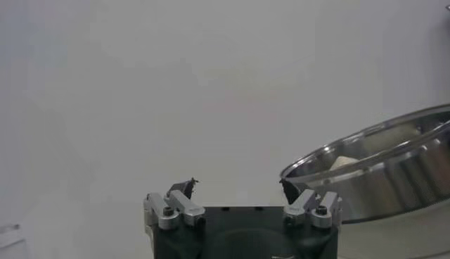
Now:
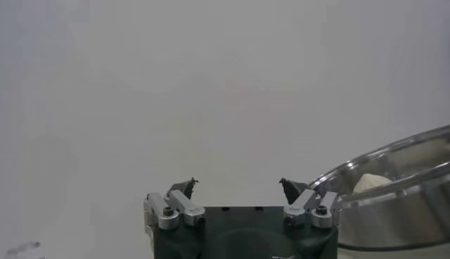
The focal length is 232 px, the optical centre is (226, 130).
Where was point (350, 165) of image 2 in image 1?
[327, 149]
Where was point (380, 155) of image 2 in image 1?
[354, 140]
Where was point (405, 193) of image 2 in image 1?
[371, 170]
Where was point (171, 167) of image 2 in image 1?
[154, 150]
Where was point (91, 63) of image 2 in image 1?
[70, 42]
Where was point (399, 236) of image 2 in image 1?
[364, 208]
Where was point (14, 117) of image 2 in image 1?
out of view
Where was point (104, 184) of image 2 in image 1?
[86, 167]
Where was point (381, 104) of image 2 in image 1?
[359, 92]
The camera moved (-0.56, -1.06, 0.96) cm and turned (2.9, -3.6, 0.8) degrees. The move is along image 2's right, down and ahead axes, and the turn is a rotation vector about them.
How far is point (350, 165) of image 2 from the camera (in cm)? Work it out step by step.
In image 1: (327, 149)
Lens distortion: small
Corrected for the turn = (327, 149) rotated by (-2.9, 3.6, -0.8) degrees = (346, 160)
Shift in y = 160 - 165 = -5 px, too small to triangulate
Depth by eye ≈ 49.0 cm
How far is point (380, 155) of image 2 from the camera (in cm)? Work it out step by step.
In image 1: (354, 140)
Lens distortion: small
Corrected for the turn = (354, 140) rotated by (-2.9, 3.6, -0.8) degrees = (374, 150)
Shift in x = 374 - 380 = -6 px, too small to triangulate
Depth by eye ≈ 47.7 cm
